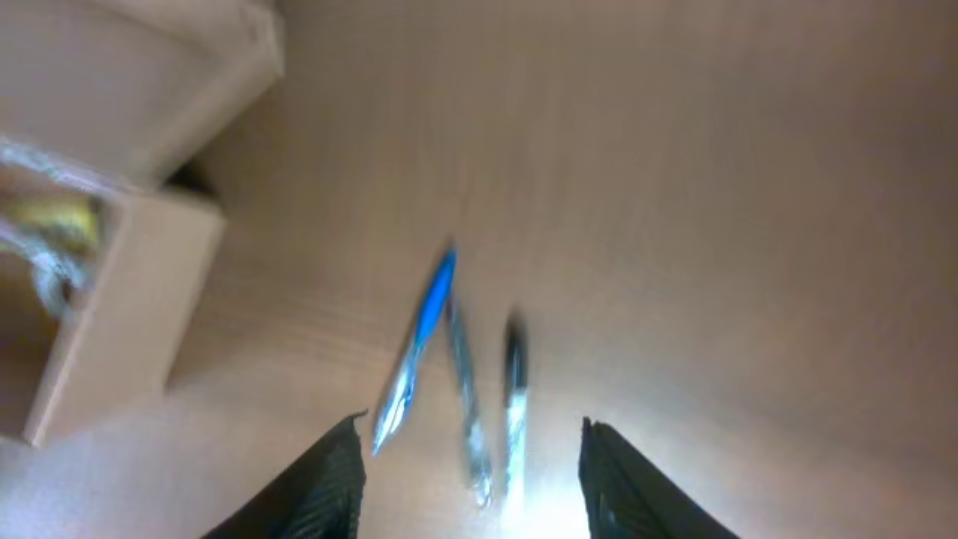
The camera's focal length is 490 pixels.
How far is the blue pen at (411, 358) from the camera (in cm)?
33.9
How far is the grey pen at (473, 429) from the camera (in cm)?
34.4
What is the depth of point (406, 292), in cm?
33.6
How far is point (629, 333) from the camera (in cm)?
34.4
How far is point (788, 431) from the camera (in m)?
0.351
